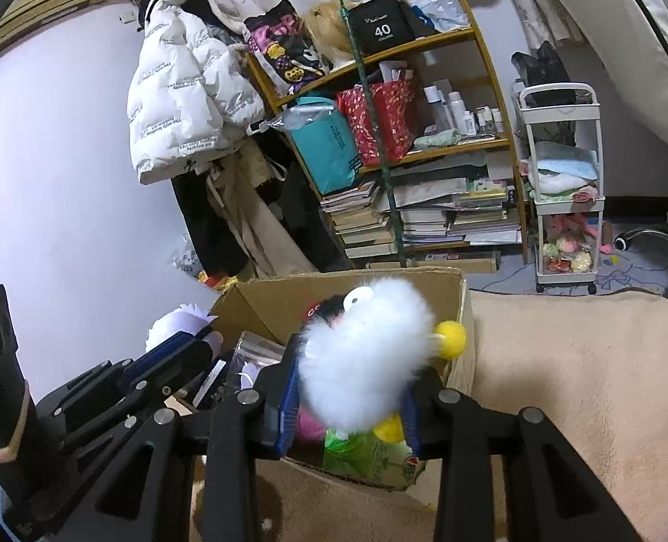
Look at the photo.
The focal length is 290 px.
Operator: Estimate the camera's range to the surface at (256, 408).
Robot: Around 7.3 centimeters.
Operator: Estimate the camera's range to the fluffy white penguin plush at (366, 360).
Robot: Around 8.4 centimeters.
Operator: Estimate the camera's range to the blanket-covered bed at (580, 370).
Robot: Around 16.3 centimeters.
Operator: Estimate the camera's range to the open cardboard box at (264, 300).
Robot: Around 29.9 centimeters.
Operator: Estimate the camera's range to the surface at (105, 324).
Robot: Around 89.2 centimeters.
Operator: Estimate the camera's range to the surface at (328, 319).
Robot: Around 10.5 centimeters.
